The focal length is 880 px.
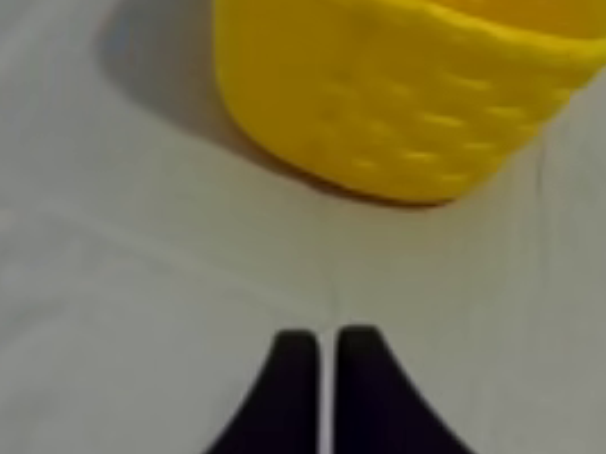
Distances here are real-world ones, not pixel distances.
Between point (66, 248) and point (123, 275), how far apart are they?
2.7cm

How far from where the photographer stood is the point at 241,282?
375 millimetres

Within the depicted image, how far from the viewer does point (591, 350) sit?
0.400 m

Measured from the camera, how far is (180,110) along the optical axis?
44.2cm

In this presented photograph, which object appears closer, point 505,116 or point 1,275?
point 1,275

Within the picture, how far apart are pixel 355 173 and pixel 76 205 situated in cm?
12.9

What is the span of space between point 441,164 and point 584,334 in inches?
4.29

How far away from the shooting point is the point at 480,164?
1.337 feet

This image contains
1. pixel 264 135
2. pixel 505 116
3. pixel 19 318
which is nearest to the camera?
pixel 19 318

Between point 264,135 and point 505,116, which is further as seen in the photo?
point 264,135

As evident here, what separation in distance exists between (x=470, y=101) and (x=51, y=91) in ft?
0.679

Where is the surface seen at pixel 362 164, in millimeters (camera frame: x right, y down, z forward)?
(27, -29, 403)

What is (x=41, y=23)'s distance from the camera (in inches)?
18.21

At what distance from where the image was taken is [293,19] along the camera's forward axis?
1.164 feet

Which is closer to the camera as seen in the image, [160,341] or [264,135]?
[160,341]

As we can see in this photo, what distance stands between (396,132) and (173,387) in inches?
5.81

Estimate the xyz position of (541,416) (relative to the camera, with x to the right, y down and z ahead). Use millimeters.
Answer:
(103, 82, 364)

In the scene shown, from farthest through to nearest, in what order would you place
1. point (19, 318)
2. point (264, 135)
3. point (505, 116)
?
point (264, 135) > point (505, 116) > point (19, 318)

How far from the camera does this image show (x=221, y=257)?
382 millimetres

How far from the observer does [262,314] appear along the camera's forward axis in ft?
1.198

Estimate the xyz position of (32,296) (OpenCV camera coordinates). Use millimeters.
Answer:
(-108, 28, 339)

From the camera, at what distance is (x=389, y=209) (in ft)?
1.424

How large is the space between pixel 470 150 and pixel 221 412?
16.6 cm
